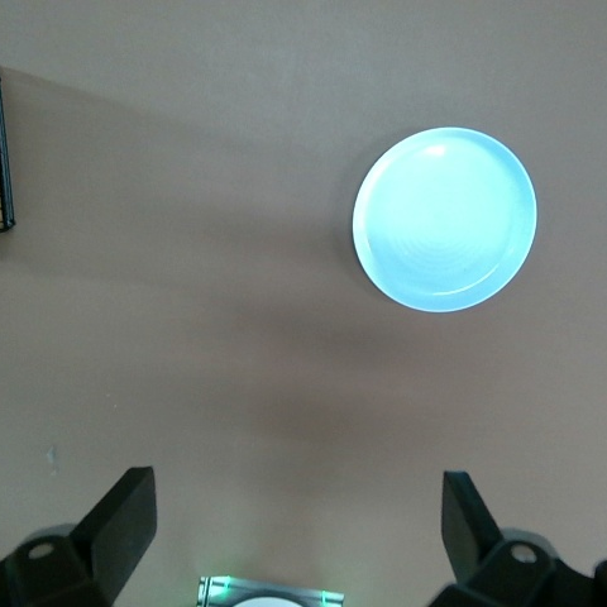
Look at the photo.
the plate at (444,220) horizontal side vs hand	right
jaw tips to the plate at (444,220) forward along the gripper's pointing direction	35.7cm
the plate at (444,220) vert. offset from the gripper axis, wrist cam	10.7cm up
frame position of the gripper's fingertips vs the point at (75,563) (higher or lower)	higher
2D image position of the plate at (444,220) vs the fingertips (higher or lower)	higher
